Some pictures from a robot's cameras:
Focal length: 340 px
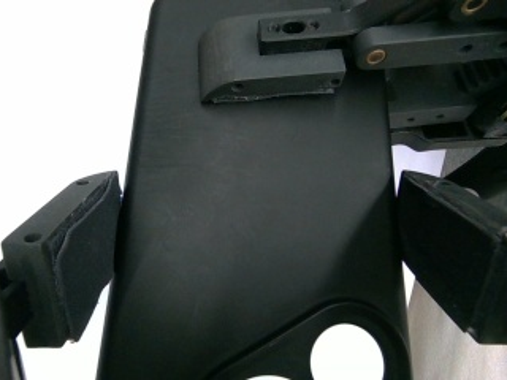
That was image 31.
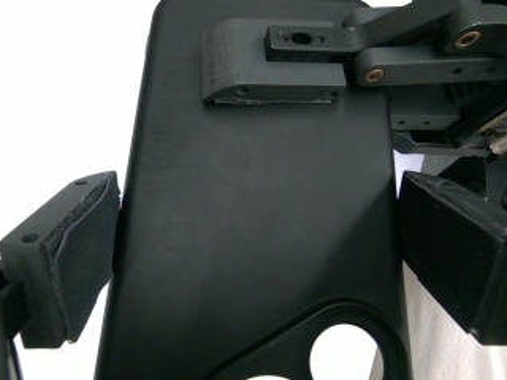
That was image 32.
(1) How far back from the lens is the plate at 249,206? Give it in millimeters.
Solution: Estimated at 87 mm.
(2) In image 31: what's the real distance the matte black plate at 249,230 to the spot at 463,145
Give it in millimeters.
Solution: Somewhere around 102 mm.
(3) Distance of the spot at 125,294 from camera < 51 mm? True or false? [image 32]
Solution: false
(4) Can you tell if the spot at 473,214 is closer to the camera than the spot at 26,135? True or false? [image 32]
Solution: true
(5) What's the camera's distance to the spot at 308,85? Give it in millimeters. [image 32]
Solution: Close to 88 mm.
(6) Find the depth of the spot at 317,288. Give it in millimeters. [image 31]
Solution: The depth is 84 mm.
